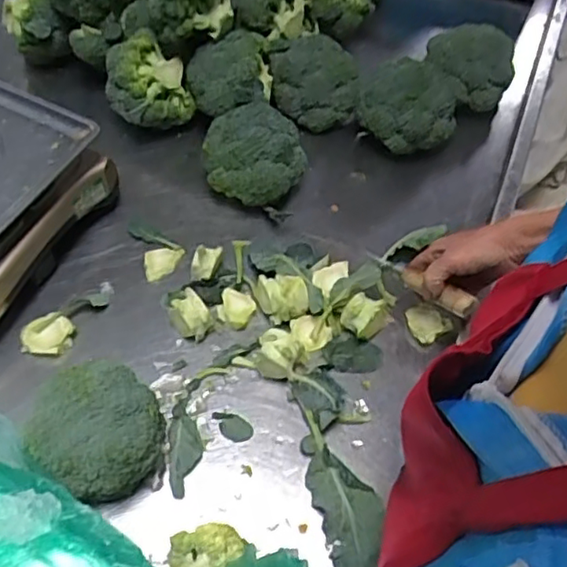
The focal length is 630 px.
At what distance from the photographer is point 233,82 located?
31.90 inches

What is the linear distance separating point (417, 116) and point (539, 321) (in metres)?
0.562

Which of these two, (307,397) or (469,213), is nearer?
(307,397)

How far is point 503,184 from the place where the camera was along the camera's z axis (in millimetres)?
829

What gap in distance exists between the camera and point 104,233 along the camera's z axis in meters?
0.780

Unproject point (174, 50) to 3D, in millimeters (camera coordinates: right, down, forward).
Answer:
(-145, -309, 834)

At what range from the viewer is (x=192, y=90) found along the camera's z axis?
33.71 inches

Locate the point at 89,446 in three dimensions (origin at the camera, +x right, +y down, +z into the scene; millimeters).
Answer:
(-163, 137, 524)

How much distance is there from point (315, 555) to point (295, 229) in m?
0.389

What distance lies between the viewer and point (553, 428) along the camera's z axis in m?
0.250

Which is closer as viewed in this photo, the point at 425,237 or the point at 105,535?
the point at 105,535

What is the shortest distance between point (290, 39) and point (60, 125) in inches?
14.22

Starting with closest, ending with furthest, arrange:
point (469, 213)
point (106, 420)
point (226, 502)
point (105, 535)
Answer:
1. point (105, 535)
2. point (106, 420)
3. point (226, 502)
4. point (469, 213)

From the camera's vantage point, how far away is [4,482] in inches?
13.46

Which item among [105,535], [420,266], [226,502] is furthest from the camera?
[420,266]

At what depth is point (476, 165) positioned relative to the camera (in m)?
0.889

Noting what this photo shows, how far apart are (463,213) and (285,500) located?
0.448 m

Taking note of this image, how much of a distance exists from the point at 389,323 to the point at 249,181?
241 millimetres

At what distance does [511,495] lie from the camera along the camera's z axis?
252mm

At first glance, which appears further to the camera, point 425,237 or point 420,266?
point 425,237

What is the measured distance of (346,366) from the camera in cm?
69.4

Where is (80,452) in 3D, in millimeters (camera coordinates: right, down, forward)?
(-171, 142, 525)

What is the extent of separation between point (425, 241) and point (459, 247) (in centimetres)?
13.4
